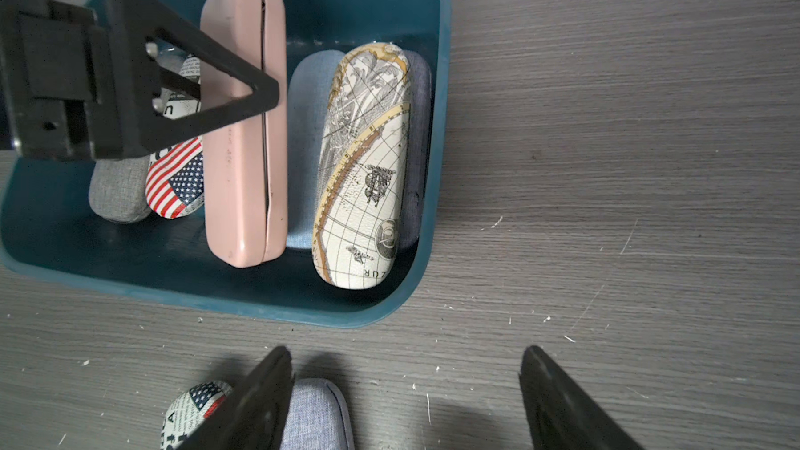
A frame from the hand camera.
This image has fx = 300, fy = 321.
Query: The map-print case at (365,164) — left of the gripper or not? Yes or no?
Result: yes
Query: How far do the arm's fingertips sit from the teal storage box at (323,308) in millimetres? Number only.
Result: 100
Query: Under 200 millimeters from my fingertips to the grey case at (118,192)? Yes or no?
Result: no
Query: Is the flag-print case at (177,184) less than 180 millimeters from where the fingers end? Yes or no?
Result: no
Query: How far in the gripper's pointing direction does the light blue case at (305,151) lie beyond the fingertips in millimetres? Number only.
Result: 156
Query: relative position of the pink case at (244,128) wrt fingertips in gripper coords
Answer in millimetres.
Result: left 99, up 39 and forward 109
Query: I'm trying to aim at the light blue case at (305,151) — tell me the sideways and up/down shift. Answer in millimetres.
Result: left 84 and up 9
